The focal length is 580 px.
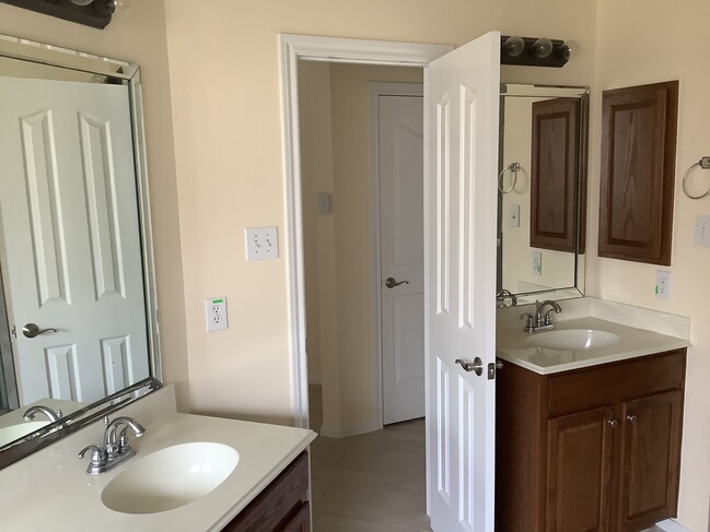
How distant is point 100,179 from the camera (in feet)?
5.79

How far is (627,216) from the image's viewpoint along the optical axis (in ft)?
8.61

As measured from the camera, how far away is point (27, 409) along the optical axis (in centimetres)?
150

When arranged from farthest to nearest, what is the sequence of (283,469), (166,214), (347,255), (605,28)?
(347,255) → (605,28) → (166,214) → (283,469)

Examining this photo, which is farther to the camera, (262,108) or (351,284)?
(351,284)

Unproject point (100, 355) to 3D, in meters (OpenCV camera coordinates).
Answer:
(-0.78, 0.28, 1.77)

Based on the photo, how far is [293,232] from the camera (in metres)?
2.18

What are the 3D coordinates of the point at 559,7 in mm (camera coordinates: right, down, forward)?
(927, -1175, 2612)

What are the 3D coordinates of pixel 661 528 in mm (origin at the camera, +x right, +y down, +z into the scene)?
(1364, 1170, 2567)

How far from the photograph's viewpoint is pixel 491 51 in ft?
6.06

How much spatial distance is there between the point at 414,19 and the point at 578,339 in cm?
159

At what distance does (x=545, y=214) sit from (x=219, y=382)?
1717 mm

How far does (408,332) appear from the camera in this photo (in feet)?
12.4

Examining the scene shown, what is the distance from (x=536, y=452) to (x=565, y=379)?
11.7 inches

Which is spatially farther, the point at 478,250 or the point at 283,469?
the point at 478,250

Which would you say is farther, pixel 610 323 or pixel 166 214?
pixel 610 323

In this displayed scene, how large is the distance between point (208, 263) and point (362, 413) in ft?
6.43

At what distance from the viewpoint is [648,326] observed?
2587mm

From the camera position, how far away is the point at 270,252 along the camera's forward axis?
7.09 ft

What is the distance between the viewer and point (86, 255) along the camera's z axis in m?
1.72

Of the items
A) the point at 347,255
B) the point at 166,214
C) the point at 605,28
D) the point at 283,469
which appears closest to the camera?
the point at 283,469

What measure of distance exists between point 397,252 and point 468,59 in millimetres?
1786

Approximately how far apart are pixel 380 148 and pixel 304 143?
74 cm
